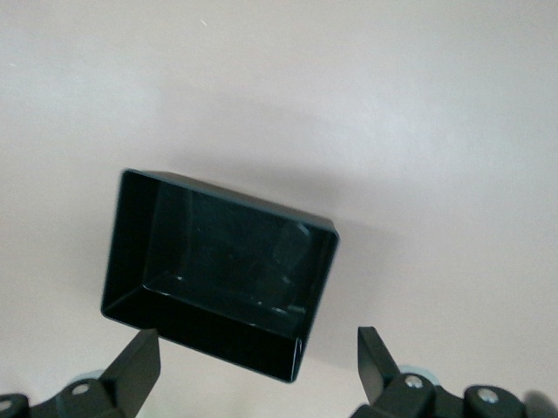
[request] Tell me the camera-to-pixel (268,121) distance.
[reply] About 52.9 cm
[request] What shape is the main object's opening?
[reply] rectangular
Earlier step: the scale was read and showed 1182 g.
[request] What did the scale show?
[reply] 1182 g
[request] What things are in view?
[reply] black open box, gripper fingers, pale surface
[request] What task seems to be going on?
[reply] possibly reaching for the box
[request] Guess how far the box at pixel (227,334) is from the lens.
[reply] About 55.9 cm
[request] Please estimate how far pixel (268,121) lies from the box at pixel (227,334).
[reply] About 35.5 cm
